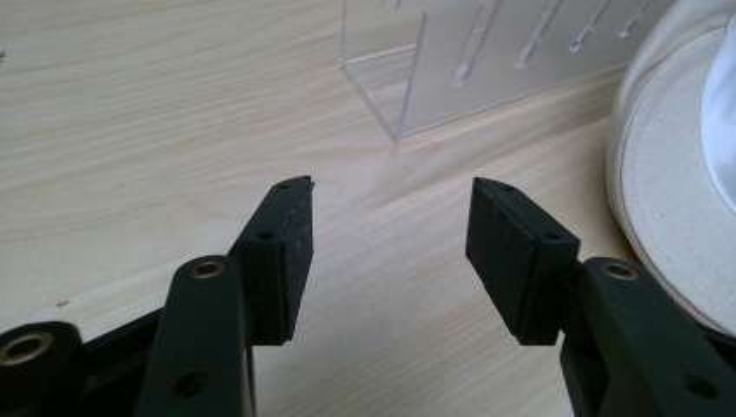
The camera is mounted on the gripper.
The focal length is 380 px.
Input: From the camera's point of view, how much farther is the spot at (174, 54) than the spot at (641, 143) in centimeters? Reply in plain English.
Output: The spot at (174, 54) sits 4cm further back.
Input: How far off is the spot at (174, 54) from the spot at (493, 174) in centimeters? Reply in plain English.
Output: 19cm
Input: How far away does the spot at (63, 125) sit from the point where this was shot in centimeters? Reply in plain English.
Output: Close to 18cm.
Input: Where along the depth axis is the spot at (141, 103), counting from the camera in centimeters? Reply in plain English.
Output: Estimated at 19cm.
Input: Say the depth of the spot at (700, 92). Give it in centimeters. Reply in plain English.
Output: 17cm.
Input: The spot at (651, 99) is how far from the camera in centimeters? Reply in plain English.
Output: The depth is 17cm.
